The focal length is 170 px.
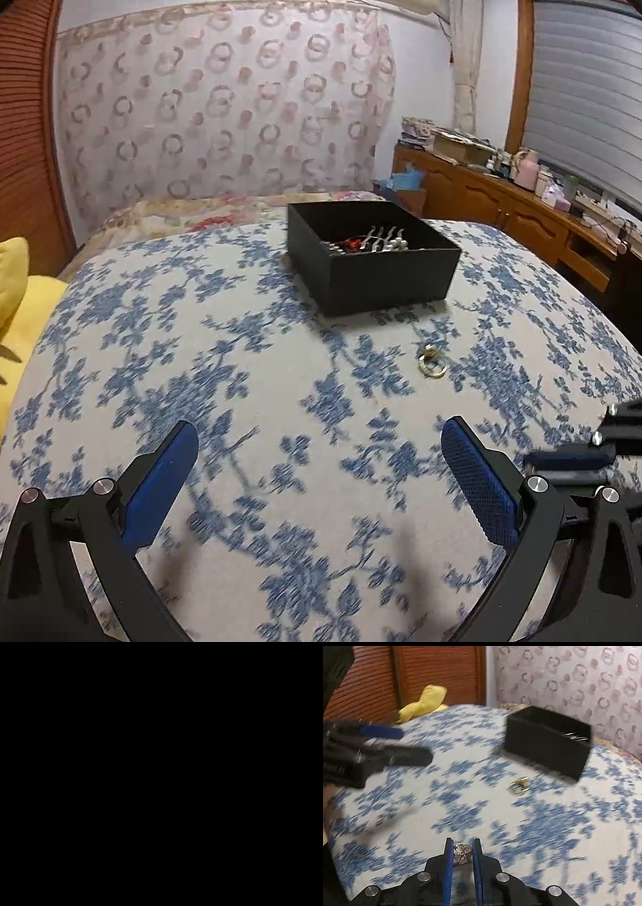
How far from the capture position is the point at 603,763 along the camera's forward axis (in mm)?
273

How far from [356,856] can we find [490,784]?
6.57 inches

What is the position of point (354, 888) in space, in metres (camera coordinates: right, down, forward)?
(-0.107, 0.091, 0.088)

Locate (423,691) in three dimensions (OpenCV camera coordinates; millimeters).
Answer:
(-229, -361, 623)

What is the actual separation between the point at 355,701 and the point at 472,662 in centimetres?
90.5

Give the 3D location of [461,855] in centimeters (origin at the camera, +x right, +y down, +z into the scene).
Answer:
(-1.5, 6.0, 12.0)

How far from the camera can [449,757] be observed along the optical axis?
0.25m

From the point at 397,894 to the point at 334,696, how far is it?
0.87m

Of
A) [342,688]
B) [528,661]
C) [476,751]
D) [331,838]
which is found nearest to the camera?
[331,838]

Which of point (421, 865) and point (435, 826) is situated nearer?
point (421, 865)

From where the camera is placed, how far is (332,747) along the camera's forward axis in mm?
75

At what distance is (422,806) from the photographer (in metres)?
0.17

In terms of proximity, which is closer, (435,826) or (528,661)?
(435,826)

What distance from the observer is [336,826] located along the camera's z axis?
136 millimetres

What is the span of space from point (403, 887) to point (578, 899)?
0.13m

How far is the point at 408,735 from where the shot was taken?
0.33 m

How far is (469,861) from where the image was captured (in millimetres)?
121

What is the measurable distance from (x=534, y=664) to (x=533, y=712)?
1973 millimetres

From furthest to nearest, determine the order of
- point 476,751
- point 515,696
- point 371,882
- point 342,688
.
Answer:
point 515,696, point 342,688, point 476,751, point 371,882

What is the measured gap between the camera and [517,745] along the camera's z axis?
250 millimetres

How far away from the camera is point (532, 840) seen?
14.2 cm

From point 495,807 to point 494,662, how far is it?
2420 millimetres
